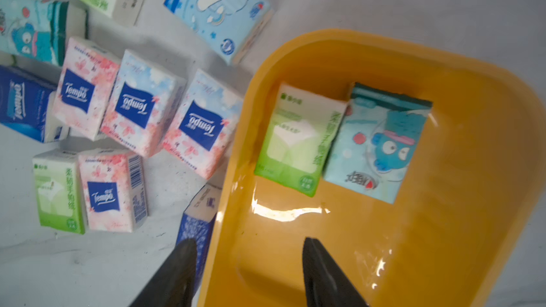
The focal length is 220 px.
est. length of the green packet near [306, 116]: 0.069 m
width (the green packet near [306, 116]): 0.047 m
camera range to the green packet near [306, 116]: 0.159 m
